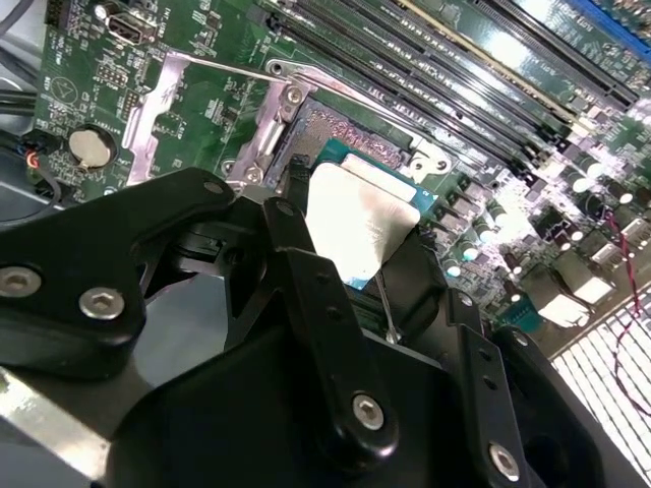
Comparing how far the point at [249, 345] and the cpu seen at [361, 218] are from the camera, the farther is the cpu seen at [361, 218].
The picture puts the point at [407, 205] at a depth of 0.14 meters.
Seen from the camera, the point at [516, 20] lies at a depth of 0.17 meters.
